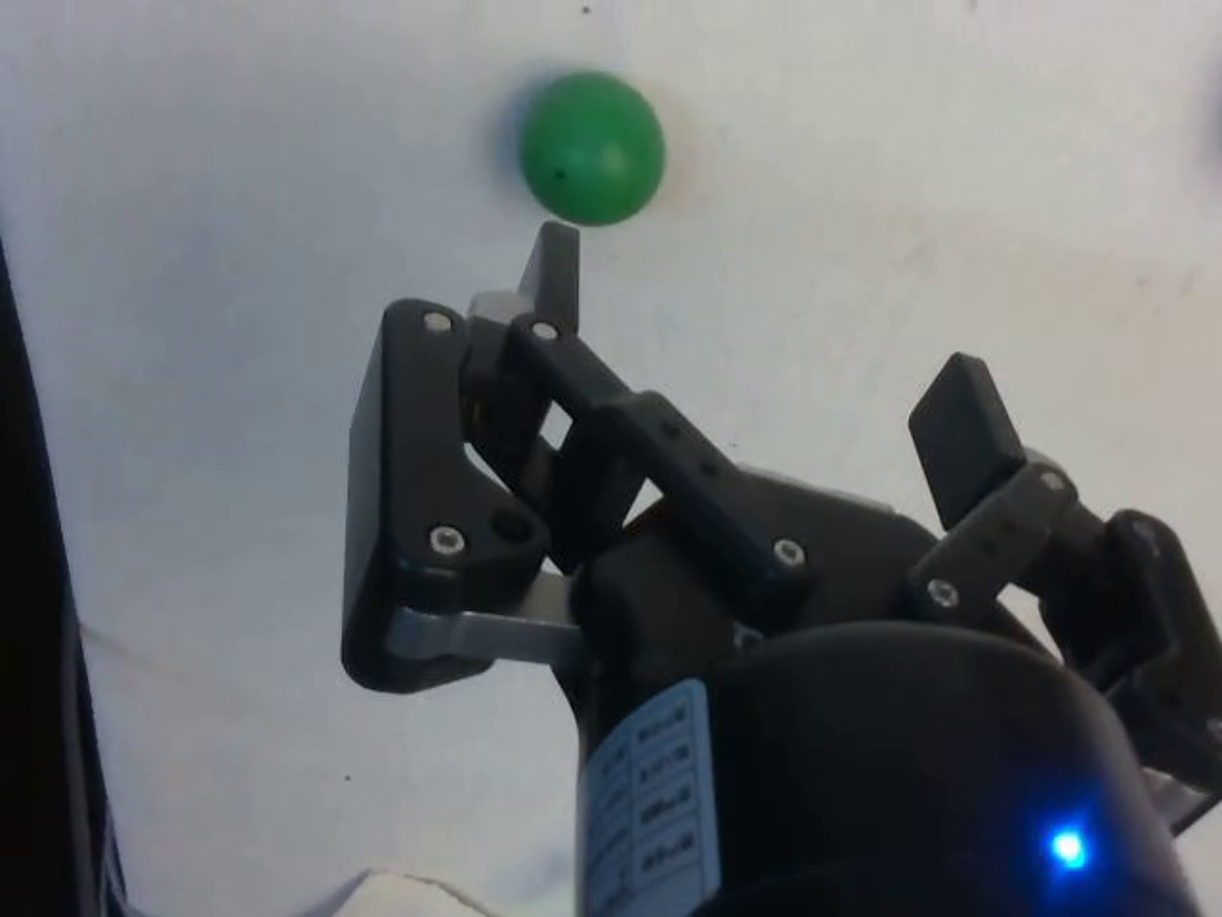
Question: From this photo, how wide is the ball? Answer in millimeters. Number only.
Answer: 43

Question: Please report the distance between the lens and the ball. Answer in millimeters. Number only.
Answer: 332

